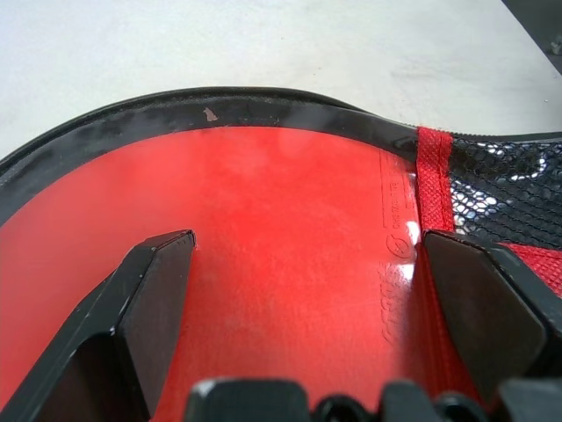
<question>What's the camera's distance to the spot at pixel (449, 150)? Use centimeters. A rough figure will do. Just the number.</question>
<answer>12</answer>
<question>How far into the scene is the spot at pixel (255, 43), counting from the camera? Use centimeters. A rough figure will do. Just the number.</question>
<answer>19</answer>
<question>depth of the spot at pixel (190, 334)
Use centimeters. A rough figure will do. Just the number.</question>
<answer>9</answer>
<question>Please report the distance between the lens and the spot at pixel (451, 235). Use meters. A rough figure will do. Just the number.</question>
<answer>0.09</answer>
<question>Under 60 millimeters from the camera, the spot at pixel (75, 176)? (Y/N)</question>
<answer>N</answer>
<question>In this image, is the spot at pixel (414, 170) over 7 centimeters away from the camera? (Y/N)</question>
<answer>Y</answer>
